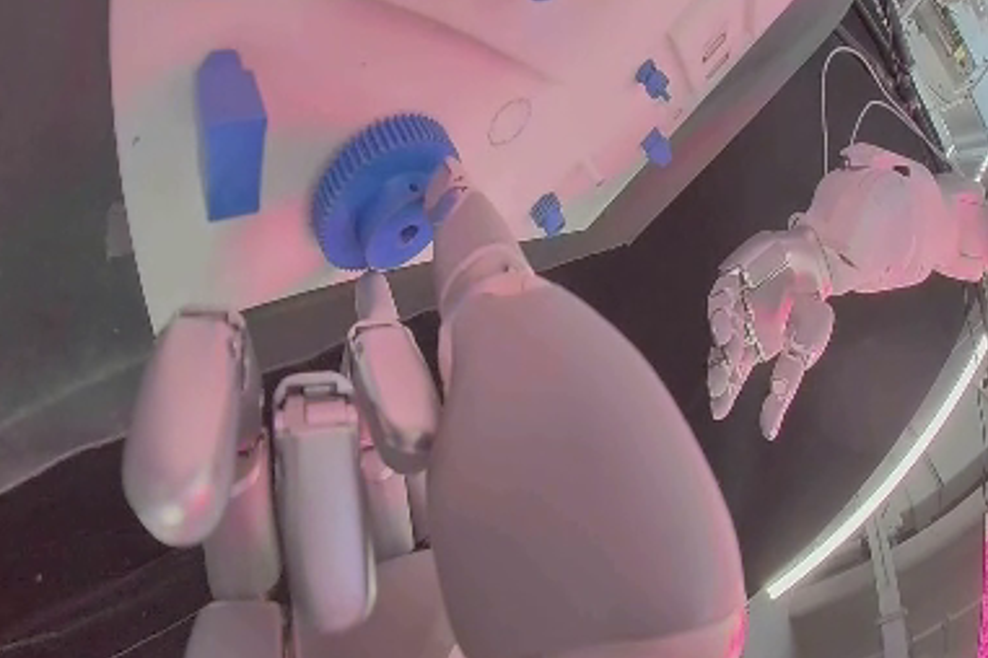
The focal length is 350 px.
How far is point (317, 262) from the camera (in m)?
0.153
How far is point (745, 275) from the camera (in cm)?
25.3
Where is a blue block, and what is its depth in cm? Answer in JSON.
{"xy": [229, 136], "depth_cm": 5.5}
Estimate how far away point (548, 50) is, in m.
0.125
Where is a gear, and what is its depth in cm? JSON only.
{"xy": [387, 190], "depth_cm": 12.1}
